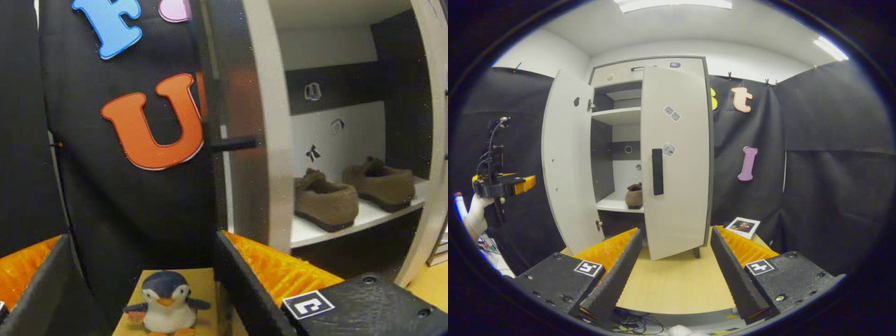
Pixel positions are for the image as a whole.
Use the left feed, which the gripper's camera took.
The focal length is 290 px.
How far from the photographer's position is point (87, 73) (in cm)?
80.1

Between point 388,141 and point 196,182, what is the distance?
62.1 centimetres

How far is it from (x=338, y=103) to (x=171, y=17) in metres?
0.594

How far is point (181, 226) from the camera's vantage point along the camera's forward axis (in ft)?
3.244

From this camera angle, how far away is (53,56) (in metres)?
0.758

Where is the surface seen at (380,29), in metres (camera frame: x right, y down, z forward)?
(0.461, -0.379, 0.630)

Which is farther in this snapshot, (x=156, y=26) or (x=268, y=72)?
(x=156, y=26)

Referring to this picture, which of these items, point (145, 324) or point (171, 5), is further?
point (171, 5)

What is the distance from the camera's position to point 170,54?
829 millimetres

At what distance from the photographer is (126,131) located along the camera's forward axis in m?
0.876

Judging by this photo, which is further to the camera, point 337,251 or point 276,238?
point 337,251

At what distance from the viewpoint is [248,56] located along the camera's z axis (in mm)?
172

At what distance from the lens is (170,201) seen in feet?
3.145

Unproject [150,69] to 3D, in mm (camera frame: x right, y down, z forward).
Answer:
(-225, -352, 834)

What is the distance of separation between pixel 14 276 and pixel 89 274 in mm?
1096

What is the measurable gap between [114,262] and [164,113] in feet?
2.173

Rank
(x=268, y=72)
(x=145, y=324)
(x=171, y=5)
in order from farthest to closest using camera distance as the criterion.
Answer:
(x=171, y=5) > (x=145, y=324) > (x=268, y=72)

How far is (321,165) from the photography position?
2.506ft

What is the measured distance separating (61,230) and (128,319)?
456 mm

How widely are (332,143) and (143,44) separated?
0.667 metres

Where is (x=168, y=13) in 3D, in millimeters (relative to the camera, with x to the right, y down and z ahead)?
(-156, -560, 788)

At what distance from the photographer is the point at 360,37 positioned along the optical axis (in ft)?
2.257

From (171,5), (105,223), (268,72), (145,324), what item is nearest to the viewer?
(268,72)
